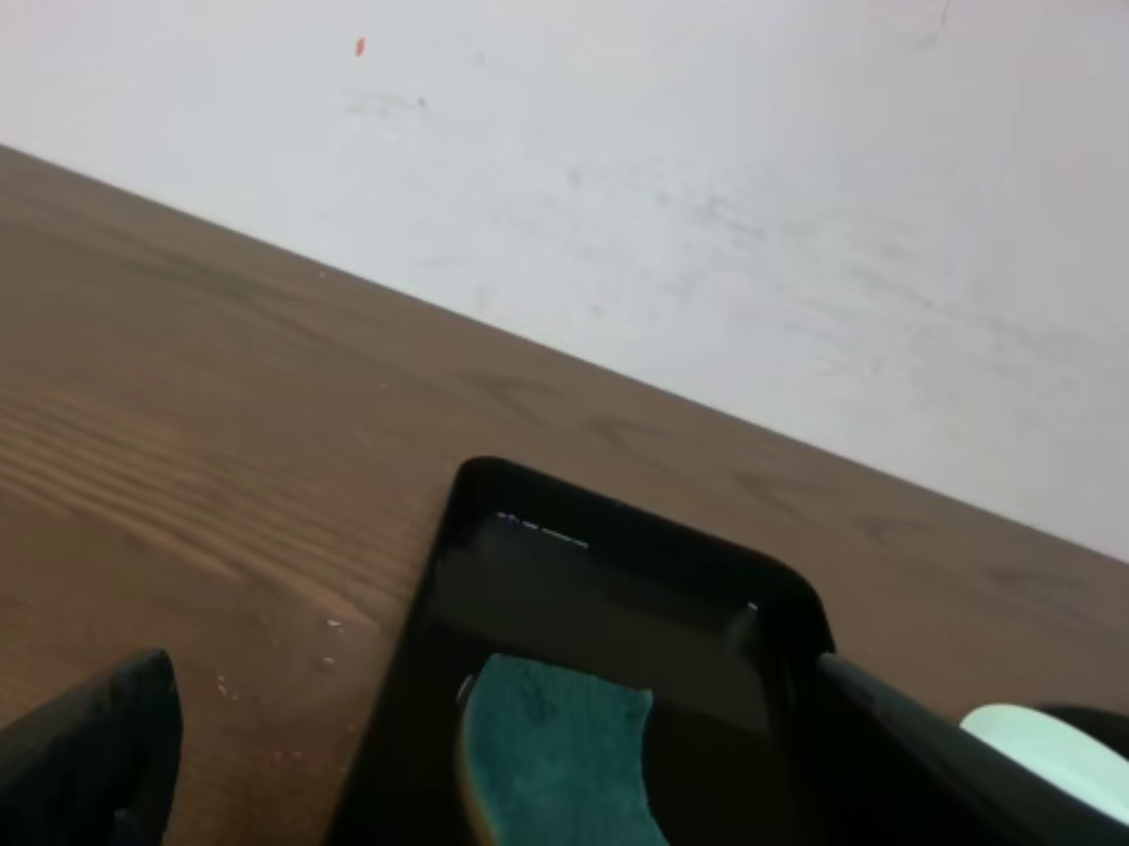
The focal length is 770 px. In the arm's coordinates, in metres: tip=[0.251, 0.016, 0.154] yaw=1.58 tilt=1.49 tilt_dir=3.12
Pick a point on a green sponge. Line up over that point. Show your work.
Green sponge: at (556, 724)
Going straight down, the gripper lands: below the image
Gap right in the image ~ 0.073 m
Gap up in the image ~ 0.113 m
Image right, in the arm's axes = (cos(yaw), sin(yaw)) = (cos(1.58), sin(1.58)) = (-0.009, 1.000)
Image up, in the arm's axes = (-sin(yaw), cos(yaw)) = (-1.000, -0.009)
Move = gap right * image right + gap up * image up = 0.073 * (-0.009, 1.000) + 0.113 * (-1.000, -0.009) = (-0.114, 0.072) m
Target = tip + move = (0.251, 0.016) + (-0.114, 0.072) = (0.137, 0.088) m
Length of the move = sqrt((-0.114)**2 + 0.072**2) = 0.135 m
Already lined up (within 0.02 m)? 0.135 >= 0.02, so no
